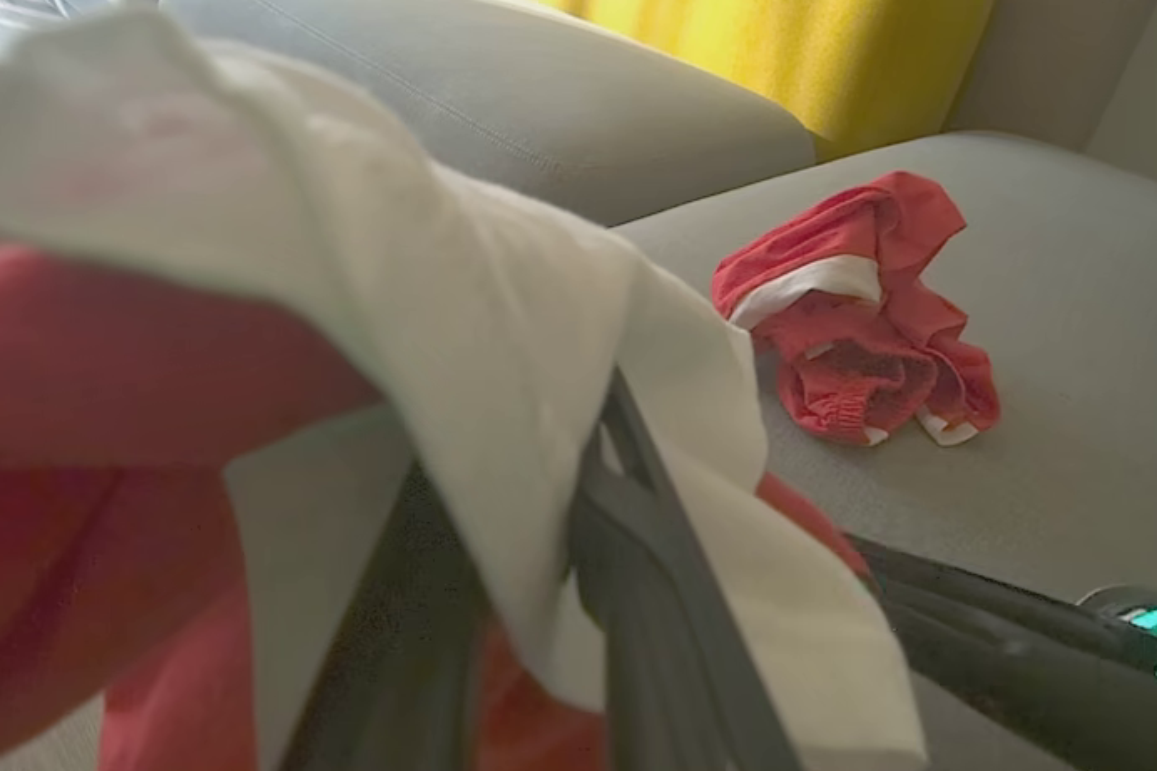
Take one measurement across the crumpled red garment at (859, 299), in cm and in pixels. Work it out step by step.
True span ≈ 15.7 cm
Endpoints: (809, 209), (939, 443)
Span in the image = √((939 − 809)² + (443 − 209)²) = 268 px
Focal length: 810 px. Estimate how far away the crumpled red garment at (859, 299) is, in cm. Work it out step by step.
Depth = focal length × true span / span in the image = 810 × 15.7 / 268 = 47.5 cm
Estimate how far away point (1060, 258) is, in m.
0.724
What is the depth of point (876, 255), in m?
0.477
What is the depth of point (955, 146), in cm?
99.0
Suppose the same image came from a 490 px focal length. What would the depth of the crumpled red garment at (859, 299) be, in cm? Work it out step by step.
Depth = focal length × true span / span in the image = 490 × 15.7 / 268 = 28.7 cm
